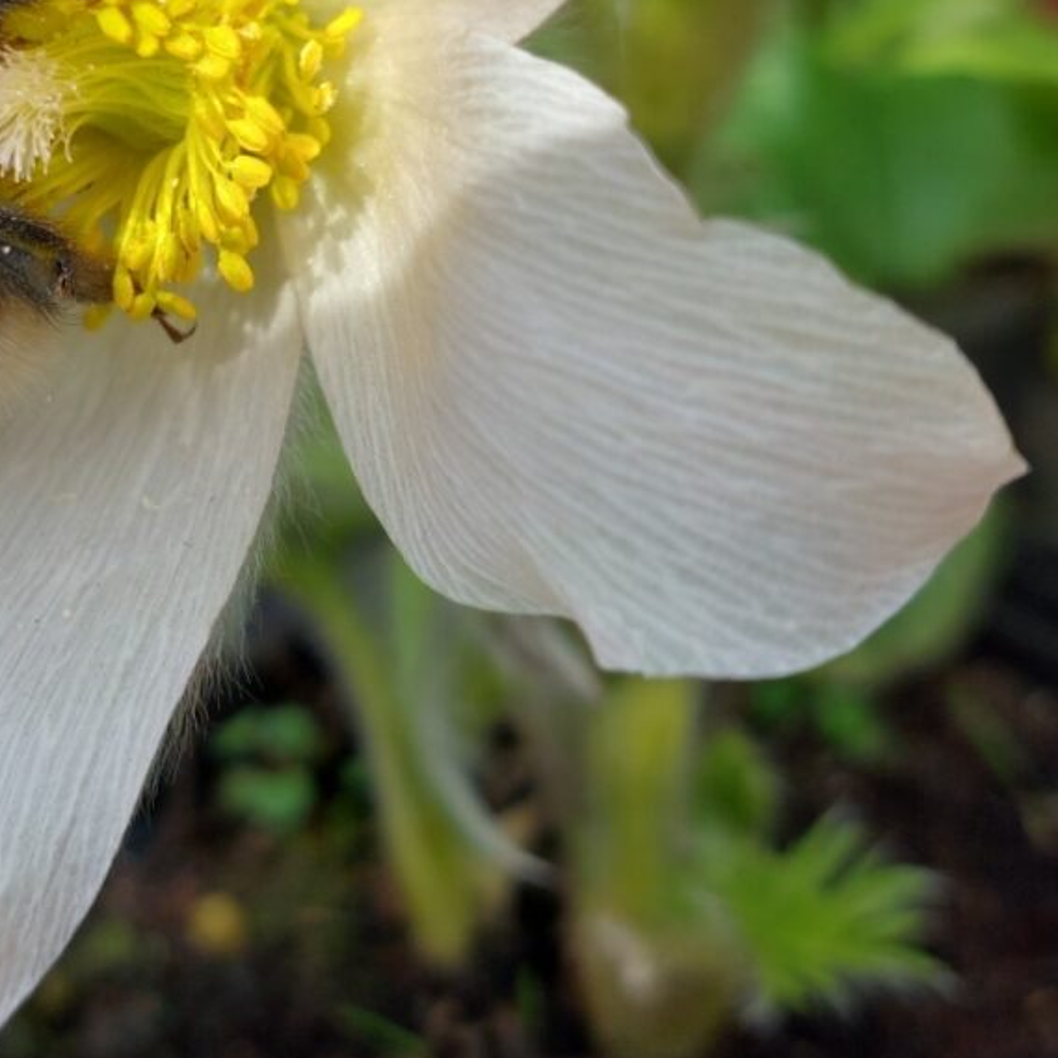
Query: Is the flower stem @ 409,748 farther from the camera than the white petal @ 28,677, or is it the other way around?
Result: flower stem
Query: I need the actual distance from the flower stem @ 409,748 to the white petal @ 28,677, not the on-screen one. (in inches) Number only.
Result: 1.8
